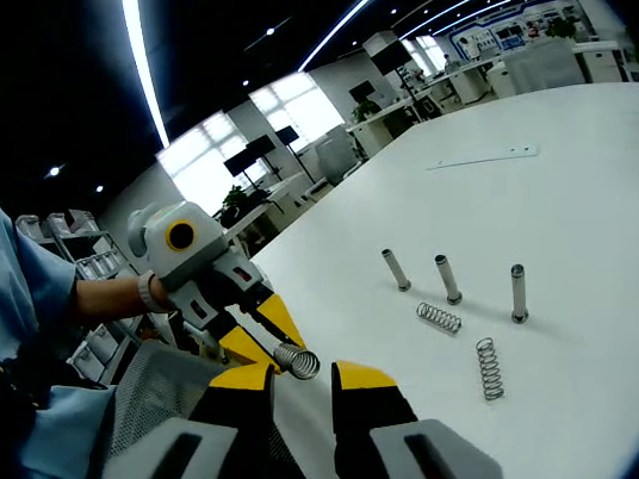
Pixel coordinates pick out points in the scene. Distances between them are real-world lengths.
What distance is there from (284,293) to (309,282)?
0.060 meters

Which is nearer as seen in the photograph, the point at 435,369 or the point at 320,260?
the point at 435,369

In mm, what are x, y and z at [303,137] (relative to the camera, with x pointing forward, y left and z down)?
(5000, 318, -2153)

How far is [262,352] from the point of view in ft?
0.503

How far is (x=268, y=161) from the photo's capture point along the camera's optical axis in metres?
4.623

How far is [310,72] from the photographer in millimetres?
4962

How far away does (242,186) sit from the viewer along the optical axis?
4.585 m

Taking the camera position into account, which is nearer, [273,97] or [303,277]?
[303,277]

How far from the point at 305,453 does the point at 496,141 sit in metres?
0.679

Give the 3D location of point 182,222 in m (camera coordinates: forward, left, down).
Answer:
(0.191, 0.115, -0.015)

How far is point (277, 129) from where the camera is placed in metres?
4.775

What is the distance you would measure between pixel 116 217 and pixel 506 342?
211.14 inches

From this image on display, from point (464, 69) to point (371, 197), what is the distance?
16.212 feet

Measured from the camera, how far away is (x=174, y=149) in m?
4.032

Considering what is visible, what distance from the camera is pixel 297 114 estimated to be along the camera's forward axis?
492.1 cm

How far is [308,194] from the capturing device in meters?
2.450

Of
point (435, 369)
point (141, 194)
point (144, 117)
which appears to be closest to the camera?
point (435, 369)

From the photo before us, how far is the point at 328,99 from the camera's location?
5.150 metres

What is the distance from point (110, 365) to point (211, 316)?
1837mm

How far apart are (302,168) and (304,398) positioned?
16.177ft

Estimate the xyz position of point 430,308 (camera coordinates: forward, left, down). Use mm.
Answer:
(244, -120, 72)

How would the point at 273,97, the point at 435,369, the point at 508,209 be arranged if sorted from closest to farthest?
the point at 435,369
the point at 508,209
the point at 273,97

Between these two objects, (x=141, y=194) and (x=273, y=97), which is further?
(x=273, y=97)
